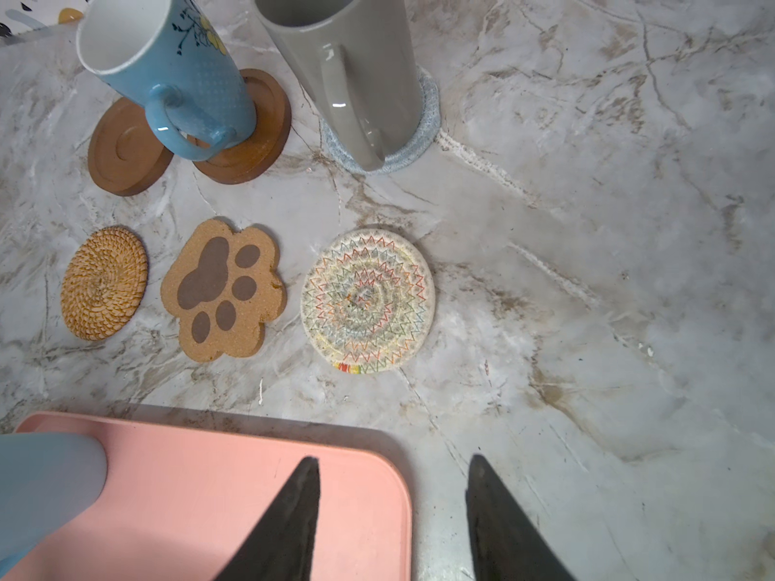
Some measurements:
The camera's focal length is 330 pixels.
Q: If the end effector should aim straight at the flowered blue mug at [149, 45], what in-plane move is needed?
A: 0.153 metres left; 0.123 metres up
Q: Fingertips to the back-corner brown wooden disc coaster at [127, 156], what's the distance?
A: About 0.415 metres
Q: Would the gripper have to move left or right to meet the tall dark grey mug at [343, 43]?
A: Left
Q: how far do the fingers have to go forward to get to the tall dark grey mug at [343, 43]
A: About 0.140 metres
Q: Please report the distance between the lens and the flowered blue mug at [149, 45].
A: About 0.202 metres
Q: In the wrist cam view, is the tall dark grey mug at [343, 43] up or down from where the gripper points, and by how much?
A: 0.118 metres up
